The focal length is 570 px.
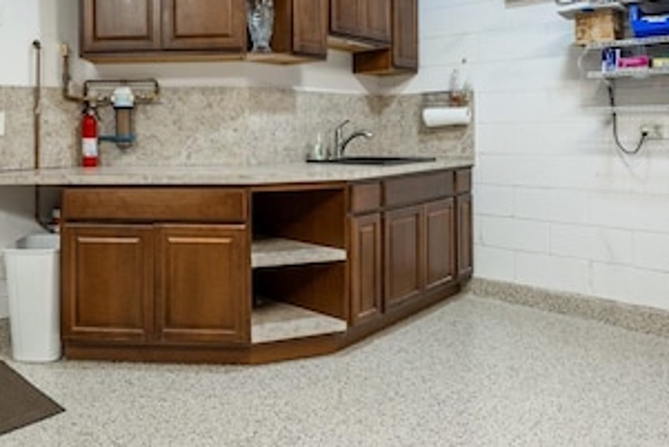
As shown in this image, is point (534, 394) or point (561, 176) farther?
point (561, 176)

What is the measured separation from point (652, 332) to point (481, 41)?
6.49 ft

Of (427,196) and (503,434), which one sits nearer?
(503,434)

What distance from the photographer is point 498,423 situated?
2.59 meters

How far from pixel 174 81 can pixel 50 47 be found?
0.76 metres

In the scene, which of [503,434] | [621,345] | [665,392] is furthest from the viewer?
[621,345]

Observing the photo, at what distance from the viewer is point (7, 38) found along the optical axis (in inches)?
105

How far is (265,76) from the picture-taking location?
11.6 feet

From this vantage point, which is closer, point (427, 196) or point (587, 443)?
point (587, 443)

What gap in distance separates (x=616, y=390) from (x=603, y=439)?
52 centimetres

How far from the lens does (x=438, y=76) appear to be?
4383 millimetres

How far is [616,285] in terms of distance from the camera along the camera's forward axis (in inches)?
156

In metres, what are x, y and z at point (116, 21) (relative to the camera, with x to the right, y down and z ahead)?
(-1.19, -1.11, 2.82)

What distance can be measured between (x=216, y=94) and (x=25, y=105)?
113 centimetres

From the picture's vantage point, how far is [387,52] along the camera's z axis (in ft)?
13.5

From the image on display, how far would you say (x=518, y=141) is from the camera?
4.13 meters

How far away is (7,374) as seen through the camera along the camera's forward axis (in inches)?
99.9

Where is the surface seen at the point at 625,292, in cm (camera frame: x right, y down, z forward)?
(158, 34, 396)

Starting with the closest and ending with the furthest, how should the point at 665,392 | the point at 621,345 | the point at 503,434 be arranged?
the point at 503,434
the point at 665,392
the point at 621,345

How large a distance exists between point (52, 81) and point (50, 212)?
76 cm

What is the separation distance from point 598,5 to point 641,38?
0.88 ft

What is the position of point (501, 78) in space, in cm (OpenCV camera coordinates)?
(106, -101, 413)

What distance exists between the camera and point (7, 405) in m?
2.27
